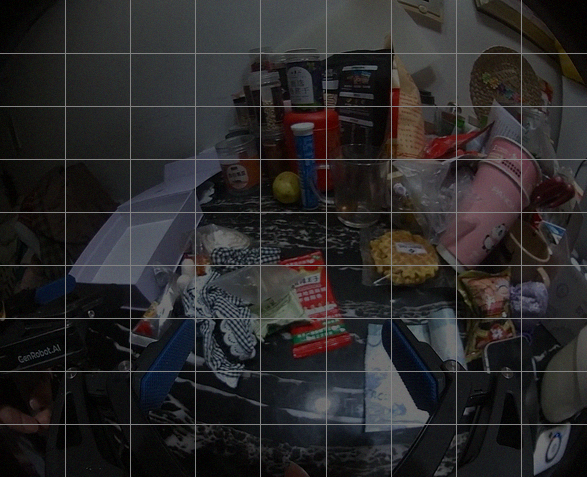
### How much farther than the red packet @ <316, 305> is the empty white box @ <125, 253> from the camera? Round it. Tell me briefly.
Close to 13 cm.

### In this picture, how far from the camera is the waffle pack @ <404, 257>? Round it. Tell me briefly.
The waffle pack @ <404, 257> sits about 24 cm away.

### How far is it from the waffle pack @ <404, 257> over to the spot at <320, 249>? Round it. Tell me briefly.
Somewhere around 12 cm.

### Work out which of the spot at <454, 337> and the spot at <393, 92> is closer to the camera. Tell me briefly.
The spot at <454, 337> sits closer.

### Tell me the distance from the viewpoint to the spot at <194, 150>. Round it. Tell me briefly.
Looks like 64 cm.

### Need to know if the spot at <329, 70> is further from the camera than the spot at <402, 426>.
yes

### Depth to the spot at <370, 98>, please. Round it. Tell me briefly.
29 cm.

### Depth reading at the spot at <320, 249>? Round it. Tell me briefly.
Roughly 31 cm from the viewpoint.

